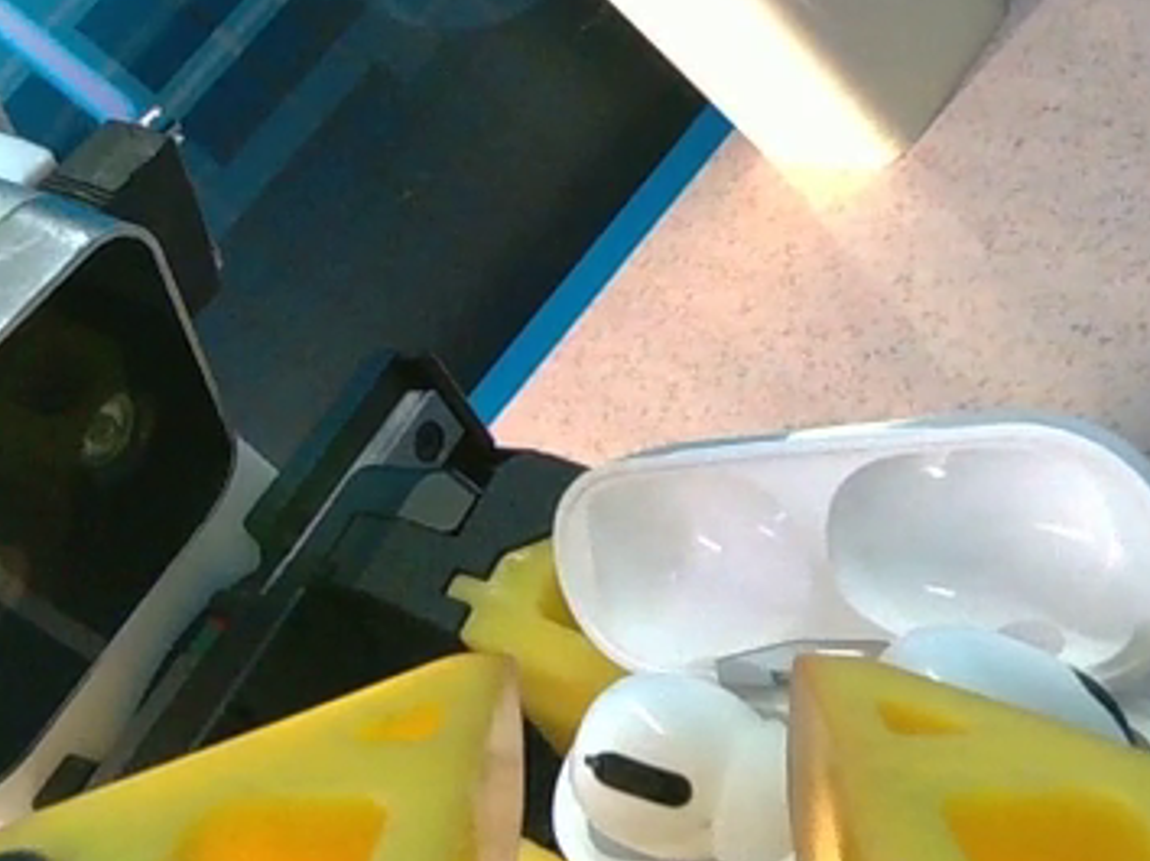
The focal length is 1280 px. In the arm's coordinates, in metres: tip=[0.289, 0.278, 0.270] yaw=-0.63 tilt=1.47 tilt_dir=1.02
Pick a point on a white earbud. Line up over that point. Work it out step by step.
White earbud: at (674, 761)
Spot straight below the gripper: (783, 814)
Gap right in the picture: about -0.008 m
Gap up in the picture: about 0.006 m
Picture right, in the arm's axes = (cos(yaw), sin(yaw)) = (cos(-0.63), sin(-0.63)) = (0.808, -0.589)
Picture up, in the arm's axes = (-sin(yaw), cos(yaw)) = (0.589, 0.808)
Move = gap right * picture right + gap up * picture up = -0.008 * (0.808, -0.589) + 0.006 * (0.589, 0.808) = (-0.003, 0.010) m
Target = tip + move = (0.289, 0.278) + (-0.003, 0.010) = (0.286, 0.288) m
Distance to move = sqrt((-0.003)^2 + 0.010^2) = 0.010 m
Already lined up (within 0.02 m)? 0.010 < 0.02, so yes
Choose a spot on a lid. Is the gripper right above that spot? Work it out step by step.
Lid: at (1028, 527)
Spot straight below the gripper: (783, 814)
Gap right in the picture: about 0.026 m
Gap up in the picture: about 0.013 m
Picture right, in the arm's axes = (cos(yaw), sin(yaw)) = (cos(-0.63), sin(-0.63)) = (0.808, -0.589)
Picture up, in the arm's axes = (-sin(yaw), cos(yaw)) = (0.589, 0.808)
Move = gap right * picture right + gap up * picture up = 0.026 * (0.808, -0.589) + 0.013 * (0.589, 0.808) = (0.029, -0.005) m
Target = tip + move = (0.289, 0.278) + (0.029, -0.005) = (0.318, 0.273) m
Distance to move = sqrt(0.029^2 + (-0.005)^2) = 0.029 m
Lined up (within 0.02 m)? 0.029 >= 0.02, so no
